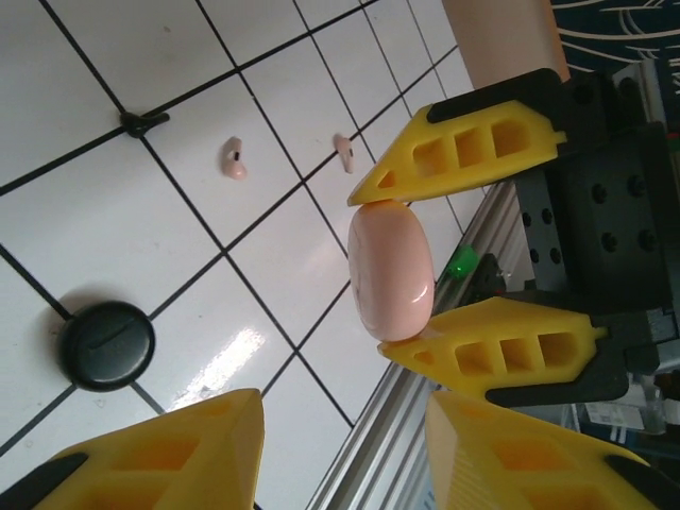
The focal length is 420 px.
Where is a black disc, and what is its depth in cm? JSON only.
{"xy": [107, 342], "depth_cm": 22.3}
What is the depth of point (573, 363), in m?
0.124
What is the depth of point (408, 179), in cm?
13.1
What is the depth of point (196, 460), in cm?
6.1
